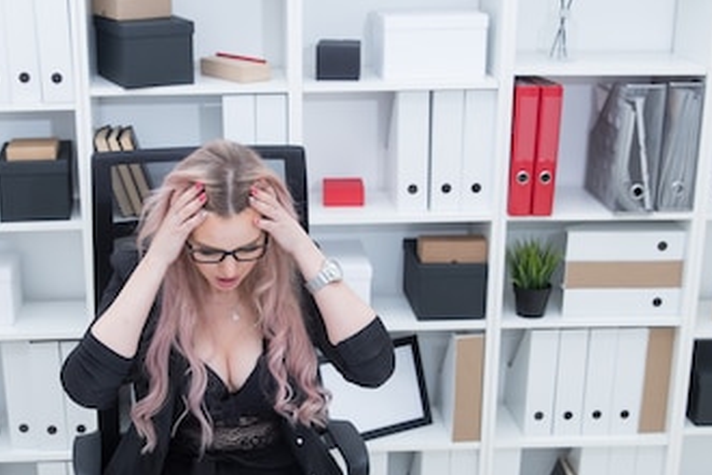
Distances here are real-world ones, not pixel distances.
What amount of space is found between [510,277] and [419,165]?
50 cm

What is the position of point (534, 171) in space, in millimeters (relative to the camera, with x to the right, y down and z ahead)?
(494, -182, 3494)

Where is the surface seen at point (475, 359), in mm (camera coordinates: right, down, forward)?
(350, 359, 3628)

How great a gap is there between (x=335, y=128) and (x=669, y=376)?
48.9 inches

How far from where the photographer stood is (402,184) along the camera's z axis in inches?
137

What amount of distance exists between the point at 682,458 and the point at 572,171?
1063 millimetres

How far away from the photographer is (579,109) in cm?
376

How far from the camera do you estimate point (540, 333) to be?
3.65 metres

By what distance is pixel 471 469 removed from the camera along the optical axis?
3.75m

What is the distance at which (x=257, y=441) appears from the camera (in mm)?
2590

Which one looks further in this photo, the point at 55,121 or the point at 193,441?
the point at 55,121

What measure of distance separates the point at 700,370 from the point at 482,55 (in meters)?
1.18

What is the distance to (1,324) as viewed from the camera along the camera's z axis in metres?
3.45

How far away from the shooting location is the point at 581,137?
3786 millimetres

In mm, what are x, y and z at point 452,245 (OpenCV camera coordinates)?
(275, 23, 3577)

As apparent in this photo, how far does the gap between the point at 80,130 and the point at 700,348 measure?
203 centimetres

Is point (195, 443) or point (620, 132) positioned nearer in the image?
point (195, 443)

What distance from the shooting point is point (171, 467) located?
2584 millimetres

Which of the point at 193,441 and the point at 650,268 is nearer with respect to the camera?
the point at 193,441

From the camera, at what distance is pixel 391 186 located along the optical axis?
363cm

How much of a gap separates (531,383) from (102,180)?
1.62m
